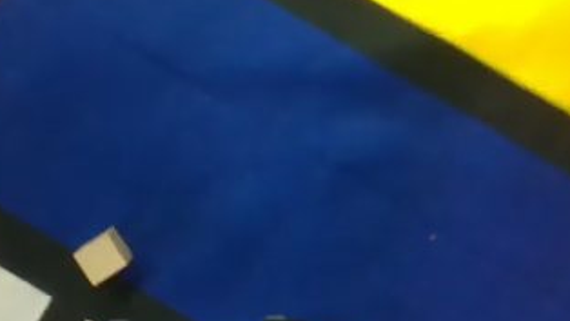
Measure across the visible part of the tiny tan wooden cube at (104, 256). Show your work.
Physical span ≈ 2.3 cm
Edge pixels: (84, 270), (125, 243)
Span in the image = √((125 − 84)² + (270 − 243)²) = 49 px
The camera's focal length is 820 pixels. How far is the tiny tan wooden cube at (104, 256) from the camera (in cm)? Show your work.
Depth = focal length × physical span ÷ span in the image = 820 × 2.3 ÷ 49 = 38.5 cm
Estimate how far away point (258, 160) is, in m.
0.411
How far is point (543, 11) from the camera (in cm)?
40.2
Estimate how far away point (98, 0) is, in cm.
41.1
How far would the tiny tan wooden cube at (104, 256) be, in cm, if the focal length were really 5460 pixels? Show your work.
Depth = focal length × physical span ÷ span in the image = 5460 × 2.3 ÷ 49 = 256.3 cm
